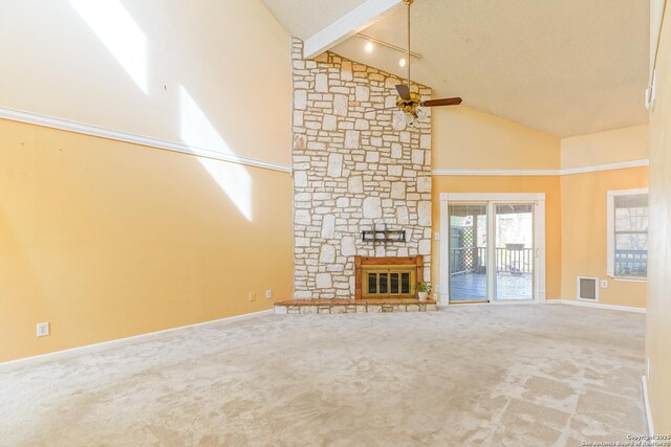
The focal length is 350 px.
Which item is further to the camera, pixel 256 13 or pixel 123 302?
pixel 256 13

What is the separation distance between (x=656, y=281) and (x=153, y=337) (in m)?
4.71

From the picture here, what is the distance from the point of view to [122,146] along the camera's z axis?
3.98m

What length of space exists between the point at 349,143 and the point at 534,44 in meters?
2.95

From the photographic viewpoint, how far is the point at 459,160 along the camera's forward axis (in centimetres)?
636

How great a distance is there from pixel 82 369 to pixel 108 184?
1.90 metres

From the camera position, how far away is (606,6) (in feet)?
11.5

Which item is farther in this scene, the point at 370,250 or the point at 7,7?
the point at 370,250

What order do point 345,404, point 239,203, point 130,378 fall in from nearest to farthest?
1. point 345,404
2. point 130,378
3. point 239,203

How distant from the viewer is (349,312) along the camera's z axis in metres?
5.65

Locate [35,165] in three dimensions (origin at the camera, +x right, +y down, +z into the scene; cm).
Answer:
(-292, -56, 339)

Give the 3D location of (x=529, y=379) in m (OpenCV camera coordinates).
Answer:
(1.67, 1.34, 2.99)

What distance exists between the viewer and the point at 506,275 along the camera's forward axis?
252 inches

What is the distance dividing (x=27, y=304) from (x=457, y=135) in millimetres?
6439

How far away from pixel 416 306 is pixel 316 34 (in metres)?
4.75

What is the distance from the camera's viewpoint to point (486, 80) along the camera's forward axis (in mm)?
5336

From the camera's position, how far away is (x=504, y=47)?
14.8ft

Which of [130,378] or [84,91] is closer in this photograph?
[130,378]

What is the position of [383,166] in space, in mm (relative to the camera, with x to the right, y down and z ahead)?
(842, -999, 6156)

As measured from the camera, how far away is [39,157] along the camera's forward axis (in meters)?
3.41

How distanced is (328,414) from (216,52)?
188 inches

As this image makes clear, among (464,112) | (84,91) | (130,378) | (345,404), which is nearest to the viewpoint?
(345,404)

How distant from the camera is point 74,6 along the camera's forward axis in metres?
3.60
